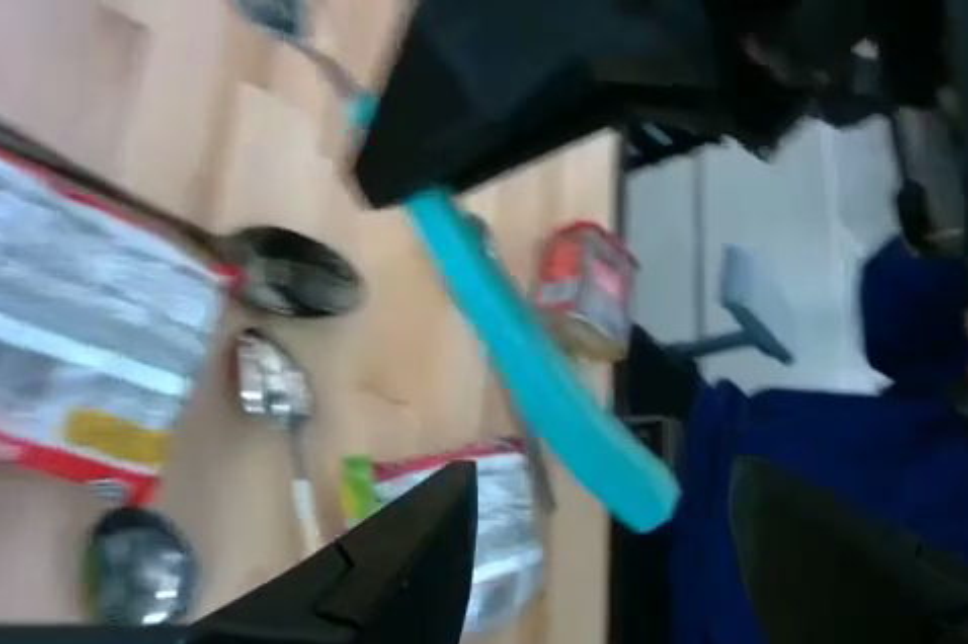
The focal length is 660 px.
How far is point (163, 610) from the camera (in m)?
0.256
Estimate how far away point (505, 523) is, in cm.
35.2
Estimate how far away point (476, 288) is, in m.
0.133
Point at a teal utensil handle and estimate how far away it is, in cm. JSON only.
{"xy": [616, 468], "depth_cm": 13.1}
